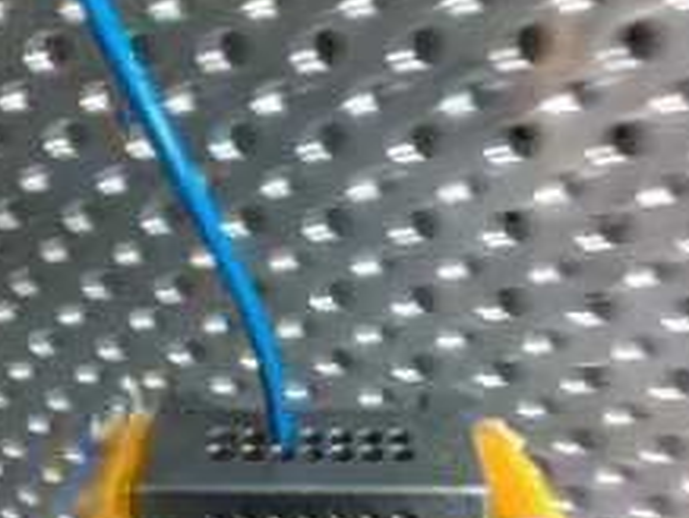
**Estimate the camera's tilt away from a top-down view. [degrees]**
34

